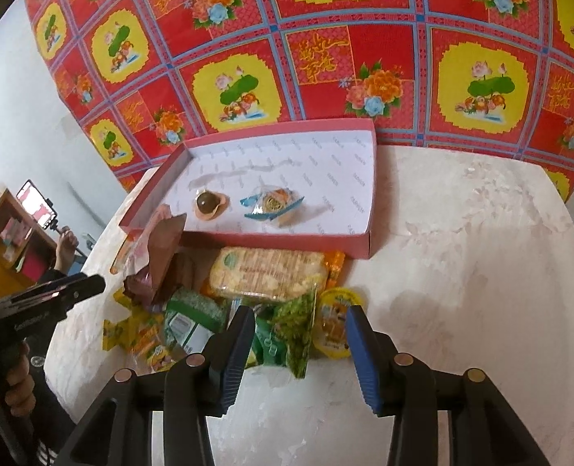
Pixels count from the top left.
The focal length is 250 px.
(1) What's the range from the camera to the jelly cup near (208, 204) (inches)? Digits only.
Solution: 10
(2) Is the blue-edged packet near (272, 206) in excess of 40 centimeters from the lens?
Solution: no
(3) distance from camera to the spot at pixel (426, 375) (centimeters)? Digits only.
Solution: 6
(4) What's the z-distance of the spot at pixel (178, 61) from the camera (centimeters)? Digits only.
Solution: 24
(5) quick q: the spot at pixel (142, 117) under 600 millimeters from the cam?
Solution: yes
